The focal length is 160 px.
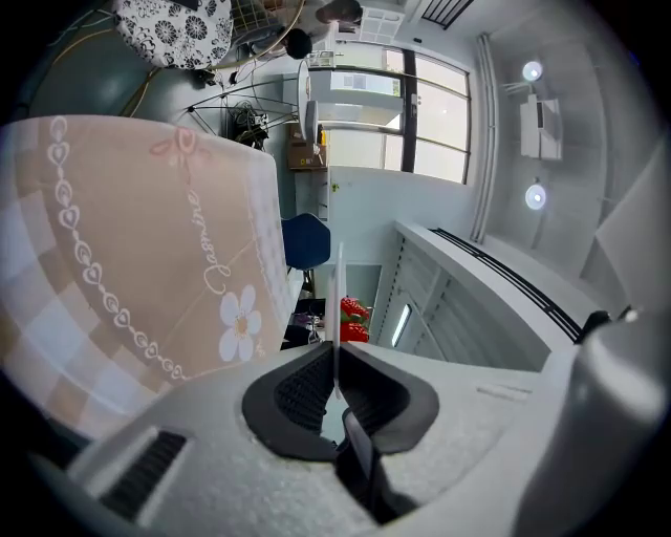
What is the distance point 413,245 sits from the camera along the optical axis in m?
3.276

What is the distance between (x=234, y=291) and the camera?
0.277 meters

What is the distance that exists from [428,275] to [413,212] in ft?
5.453

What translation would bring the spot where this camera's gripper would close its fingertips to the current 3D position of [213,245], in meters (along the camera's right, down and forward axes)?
(-0.205, -0.085, 0.106)

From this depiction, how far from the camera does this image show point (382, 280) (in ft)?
14.226

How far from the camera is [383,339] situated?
15.684 ft

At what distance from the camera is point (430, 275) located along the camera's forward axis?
2.612 m

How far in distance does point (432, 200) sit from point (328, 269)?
3.124m

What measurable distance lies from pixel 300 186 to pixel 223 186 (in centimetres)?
327.2

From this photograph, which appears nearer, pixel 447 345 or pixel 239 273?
pixel 239 273

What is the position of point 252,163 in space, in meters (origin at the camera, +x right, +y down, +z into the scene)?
(-0.192, -0.235, 0.301)

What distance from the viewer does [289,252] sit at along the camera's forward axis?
3.815 ft

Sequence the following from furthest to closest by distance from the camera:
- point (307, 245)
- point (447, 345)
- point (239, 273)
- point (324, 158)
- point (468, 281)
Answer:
1. point (324, 158)
2. point (447, 345)
3. point (468, 281)
4. point (307, 245)
5. point (239, 273)

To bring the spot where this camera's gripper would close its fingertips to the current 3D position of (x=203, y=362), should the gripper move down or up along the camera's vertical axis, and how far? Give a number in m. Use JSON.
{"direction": "down", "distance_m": 0.092}

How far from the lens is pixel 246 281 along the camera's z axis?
1.066 ft

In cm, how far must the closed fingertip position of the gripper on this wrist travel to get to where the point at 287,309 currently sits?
58.0

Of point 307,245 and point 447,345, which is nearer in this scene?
point 307,245

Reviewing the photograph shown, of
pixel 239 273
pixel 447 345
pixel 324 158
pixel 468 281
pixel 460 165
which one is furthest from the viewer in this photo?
pixel 460 165

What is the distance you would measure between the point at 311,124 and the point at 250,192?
2.776 ft

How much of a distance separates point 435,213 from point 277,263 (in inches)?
164.64

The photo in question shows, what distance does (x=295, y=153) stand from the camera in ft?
7.968

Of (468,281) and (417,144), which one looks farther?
(417,144)

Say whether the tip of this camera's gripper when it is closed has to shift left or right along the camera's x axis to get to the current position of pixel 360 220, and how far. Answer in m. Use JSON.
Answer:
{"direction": "right", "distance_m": 0.549}

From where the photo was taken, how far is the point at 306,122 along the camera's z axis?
2.478ft

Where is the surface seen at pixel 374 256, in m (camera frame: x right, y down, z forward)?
(0.999, -0.233, 4.001)

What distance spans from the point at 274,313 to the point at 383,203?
3.530 meters

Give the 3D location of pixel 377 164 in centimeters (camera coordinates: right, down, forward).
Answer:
(96.7, -234.3, 322.6)
